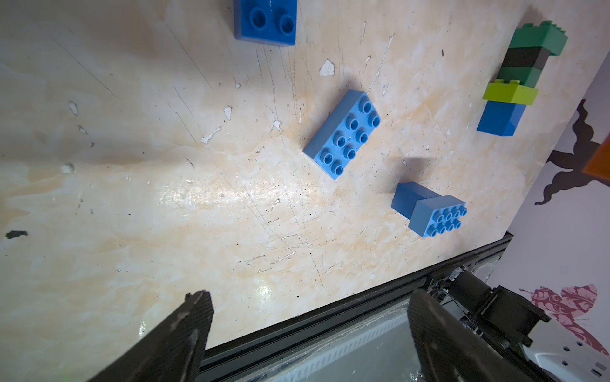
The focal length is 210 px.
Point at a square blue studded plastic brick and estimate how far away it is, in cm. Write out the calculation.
Pixel: (342, 136)
Edge pixels: (319, 166), (369, 100)
Size in pixels = sqrt((369 - 319)**2 + (166 - 100)**2) = 83 px
Physical size ~ 6.1 cm
Distance = focal length * physical size / size in pixels = 210 * 6.1 / 83 = 15.4 cm
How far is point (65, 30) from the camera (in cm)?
9.6
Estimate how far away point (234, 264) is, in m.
0.19
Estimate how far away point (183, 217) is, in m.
0.15
